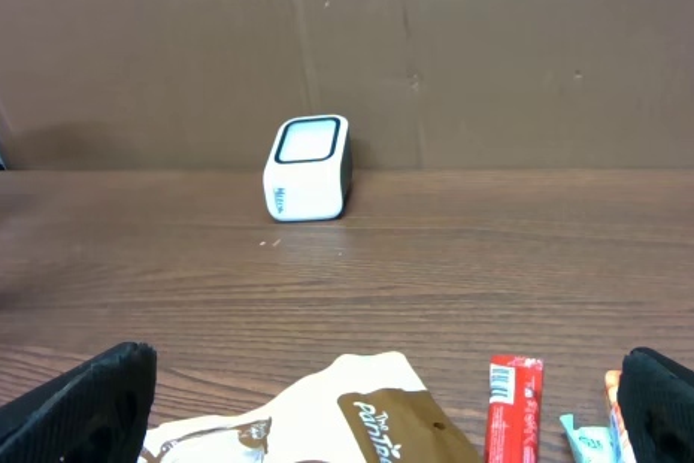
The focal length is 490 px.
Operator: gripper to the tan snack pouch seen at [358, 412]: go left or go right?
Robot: left
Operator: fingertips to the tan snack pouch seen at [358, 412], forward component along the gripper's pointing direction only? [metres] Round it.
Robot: 0.13
